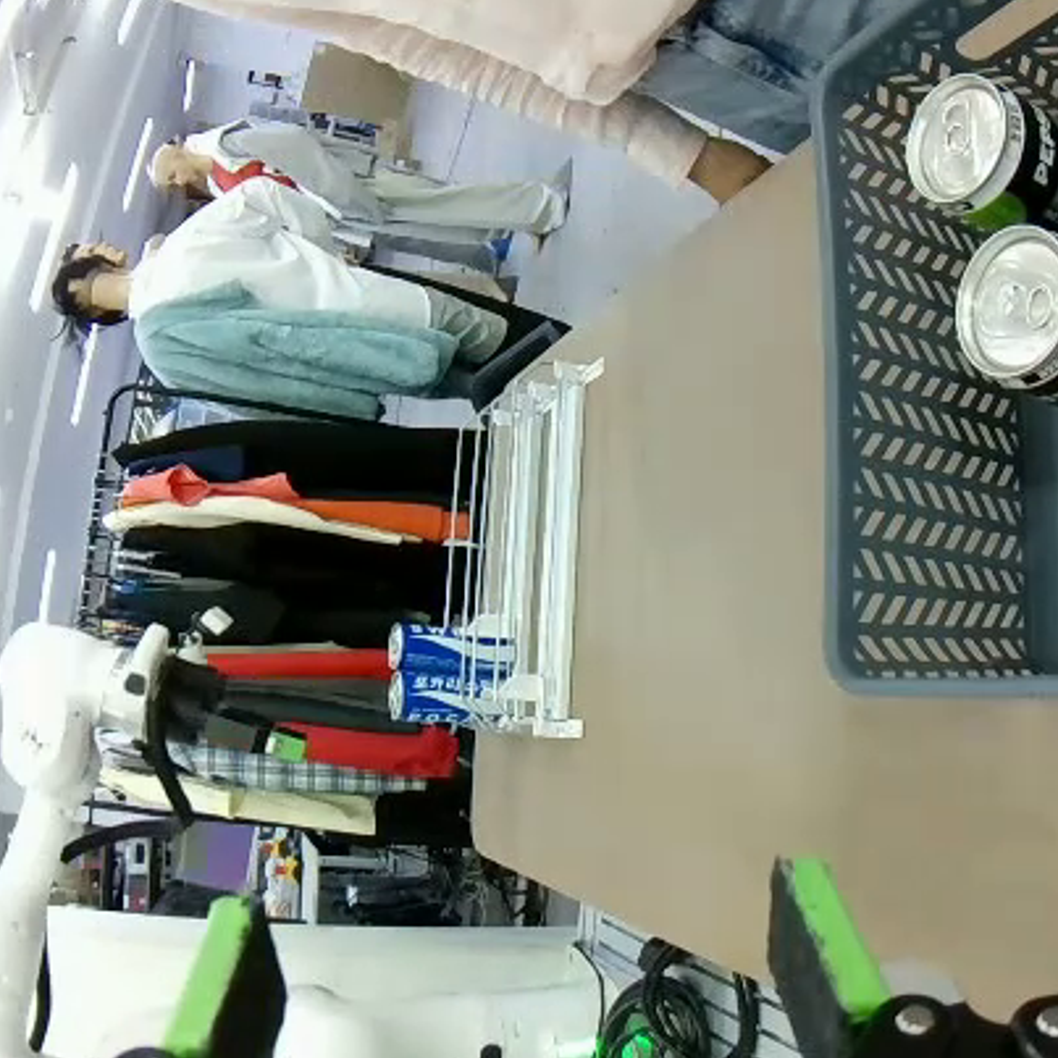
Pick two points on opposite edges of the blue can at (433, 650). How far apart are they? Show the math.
True size ~ 14.0 cm
Endpoints: (388, 646), (514, 658)
Apparent size = sqrt((514 - 388)**2 + (658 - 646)**2) = 127 px
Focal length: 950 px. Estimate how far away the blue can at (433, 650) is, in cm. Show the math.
Depth = focal length * true size / apparent size = 950 * 14.0 / 127 = 104.7 cm
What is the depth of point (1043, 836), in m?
0.399
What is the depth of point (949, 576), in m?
0.406
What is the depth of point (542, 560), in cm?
101.4
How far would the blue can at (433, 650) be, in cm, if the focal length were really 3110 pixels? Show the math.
Depth = focal length * true size / apparent size = 3110 * 14.0 / 127 = 342.8 cm
